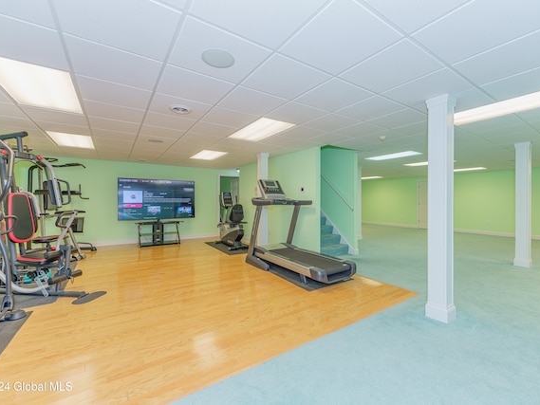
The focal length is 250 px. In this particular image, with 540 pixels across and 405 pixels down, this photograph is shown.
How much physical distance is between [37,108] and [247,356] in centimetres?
367

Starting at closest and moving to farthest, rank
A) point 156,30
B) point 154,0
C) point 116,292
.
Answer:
point 154,0 < point 156,30 < point 116,292

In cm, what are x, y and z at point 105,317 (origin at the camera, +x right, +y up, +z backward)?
(-176, -124, -276)

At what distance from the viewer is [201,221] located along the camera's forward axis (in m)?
8.36

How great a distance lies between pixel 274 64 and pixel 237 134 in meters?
2.31

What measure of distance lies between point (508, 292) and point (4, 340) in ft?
18.8

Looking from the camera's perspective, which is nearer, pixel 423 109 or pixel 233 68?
pixel 233 68

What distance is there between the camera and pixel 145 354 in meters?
2.10

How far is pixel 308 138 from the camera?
14.8ft

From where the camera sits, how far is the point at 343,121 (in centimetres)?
350

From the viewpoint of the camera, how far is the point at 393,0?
4.54 feet

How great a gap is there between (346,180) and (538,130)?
10.7 ft

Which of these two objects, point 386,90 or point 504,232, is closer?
point 386,90

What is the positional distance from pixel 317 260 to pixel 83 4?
3.84 meters

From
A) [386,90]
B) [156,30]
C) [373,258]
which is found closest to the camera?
[156,30]

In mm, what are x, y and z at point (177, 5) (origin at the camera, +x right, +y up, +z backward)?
(-527, 1138, -1458)

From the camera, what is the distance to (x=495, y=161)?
6476mm

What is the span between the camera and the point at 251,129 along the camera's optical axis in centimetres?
412

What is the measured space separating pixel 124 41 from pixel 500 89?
11.0 feet

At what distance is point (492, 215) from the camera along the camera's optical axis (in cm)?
853

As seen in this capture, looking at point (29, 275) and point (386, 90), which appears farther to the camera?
point (29, 275)

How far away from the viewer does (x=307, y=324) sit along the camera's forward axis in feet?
8.28

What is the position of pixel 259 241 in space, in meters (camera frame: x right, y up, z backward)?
(-0.24, -0.97, -6.19)
